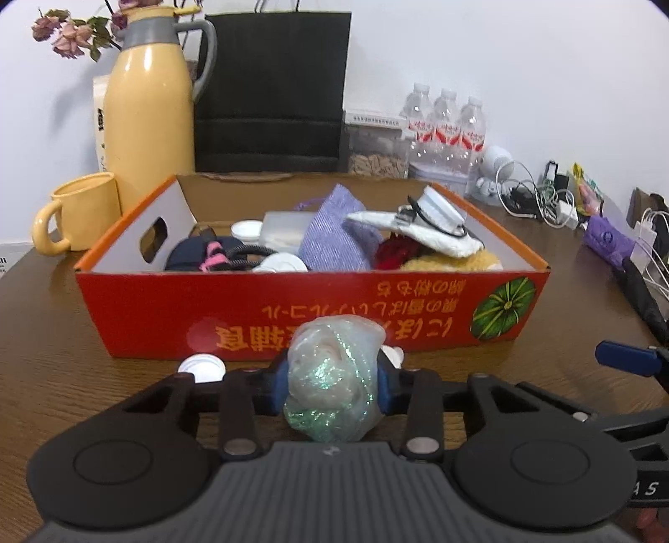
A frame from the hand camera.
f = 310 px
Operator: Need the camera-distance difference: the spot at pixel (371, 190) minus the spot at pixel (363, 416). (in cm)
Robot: 25.8 cm
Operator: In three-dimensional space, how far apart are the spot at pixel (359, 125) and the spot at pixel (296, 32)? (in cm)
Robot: 19.6 cm
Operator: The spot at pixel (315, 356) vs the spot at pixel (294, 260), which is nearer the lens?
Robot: the spot at pixel (315, 356)
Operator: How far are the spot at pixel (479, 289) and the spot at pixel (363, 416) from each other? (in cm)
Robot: 12.0 cm
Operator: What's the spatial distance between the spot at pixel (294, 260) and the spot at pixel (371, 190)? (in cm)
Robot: 17.8 cm
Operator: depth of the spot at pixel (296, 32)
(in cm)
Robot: 38.7 cm
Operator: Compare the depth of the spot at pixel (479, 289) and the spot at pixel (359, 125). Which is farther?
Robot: the spot at pixel (359, 125)
